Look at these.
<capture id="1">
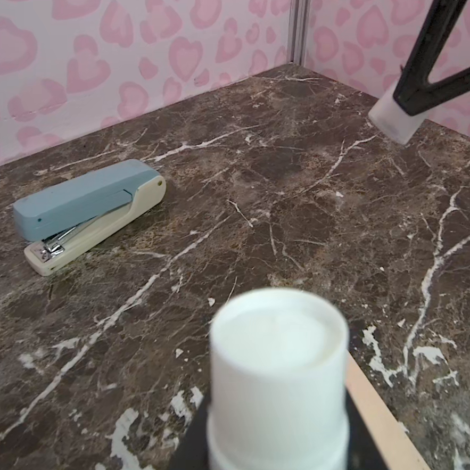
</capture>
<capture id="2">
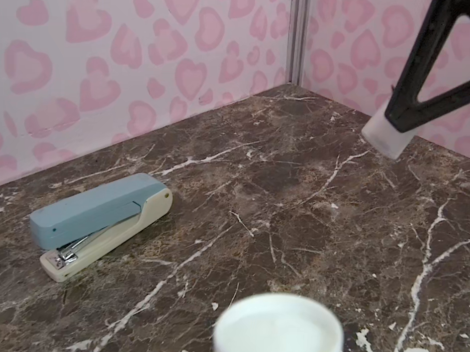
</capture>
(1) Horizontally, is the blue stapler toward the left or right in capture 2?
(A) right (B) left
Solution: B
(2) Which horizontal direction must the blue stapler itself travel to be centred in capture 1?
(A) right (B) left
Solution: A
